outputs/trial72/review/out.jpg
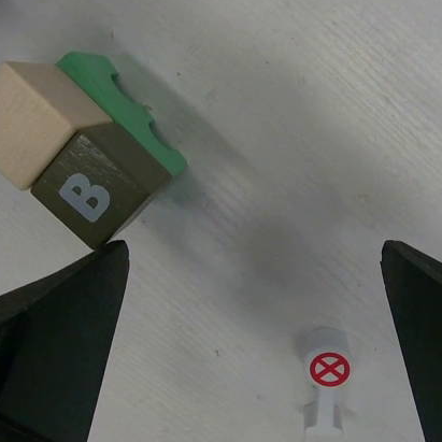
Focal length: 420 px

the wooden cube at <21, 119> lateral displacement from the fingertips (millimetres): left: 73
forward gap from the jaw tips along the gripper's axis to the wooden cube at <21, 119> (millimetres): 18
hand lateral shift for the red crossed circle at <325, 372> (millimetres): right: 30
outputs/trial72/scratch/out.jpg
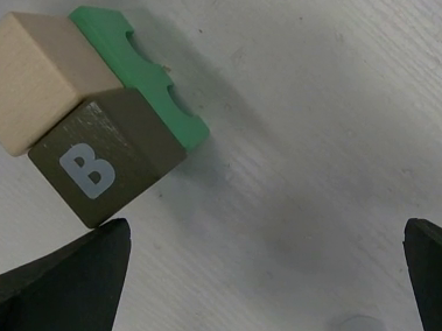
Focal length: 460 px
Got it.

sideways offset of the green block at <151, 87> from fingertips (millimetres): left: 41
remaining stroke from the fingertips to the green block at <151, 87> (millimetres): 39
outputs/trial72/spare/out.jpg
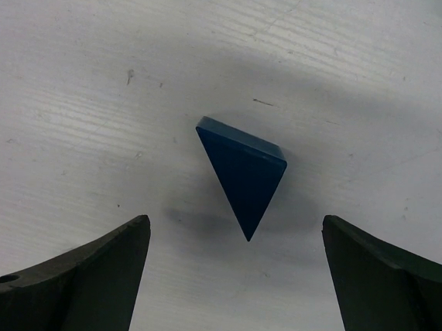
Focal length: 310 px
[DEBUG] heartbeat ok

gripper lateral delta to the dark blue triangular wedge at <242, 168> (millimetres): right: 2
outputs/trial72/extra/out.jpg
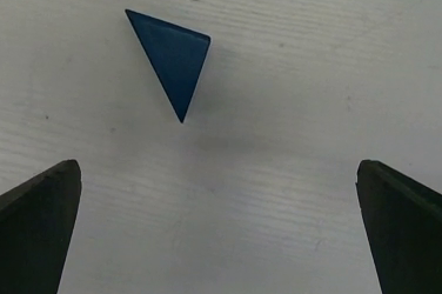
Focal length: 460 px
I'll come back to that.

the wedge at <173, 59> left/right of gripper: left
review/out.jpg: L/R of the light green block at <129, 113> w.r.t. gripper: left
